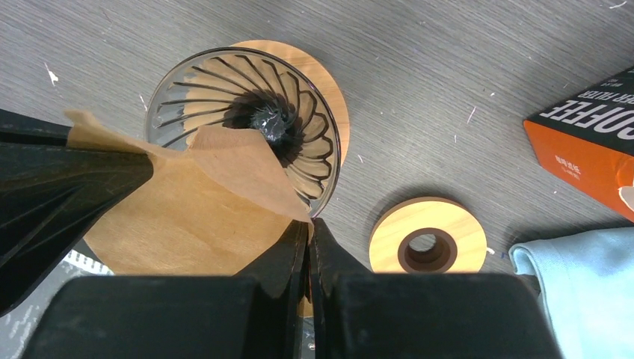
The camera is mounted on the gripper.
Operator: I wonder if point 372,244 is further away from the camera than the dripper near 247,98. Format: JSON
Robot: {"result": true}
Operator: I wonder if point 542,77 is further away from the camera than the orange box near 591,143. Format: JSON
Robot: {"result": true}
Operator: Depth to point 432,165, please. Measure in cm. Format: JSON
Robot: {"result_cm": 33.1}
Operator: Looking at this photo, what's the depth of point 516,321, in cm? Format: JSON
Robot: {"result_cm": 3.1}
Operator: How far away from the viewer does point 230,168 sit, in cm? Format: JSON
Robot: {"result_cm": 15.2}
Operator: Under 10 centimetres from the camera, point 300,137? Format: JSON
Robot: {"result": false}
